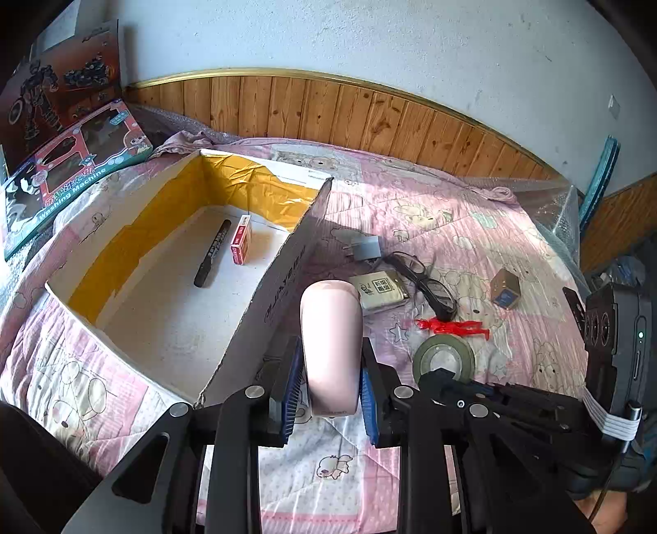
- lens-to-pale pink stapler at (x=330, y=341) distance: 9.3 centimetres.
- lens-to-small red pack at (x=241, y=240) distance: 33.2 centimetres.
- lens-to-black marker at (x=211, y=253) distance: 33.6 centimetres.
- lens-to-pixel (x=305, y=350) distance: 9.5 centimetres.
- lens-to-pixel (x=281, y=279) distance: 23.3 centimetres.
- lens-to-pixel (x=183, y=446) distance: 5.1 centimetres.
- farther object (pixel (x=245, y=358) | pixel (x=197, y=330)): Pixel (x=197, y=330).
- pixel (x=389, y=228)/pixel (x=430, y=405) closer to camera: Pixel (x=430, y=405).
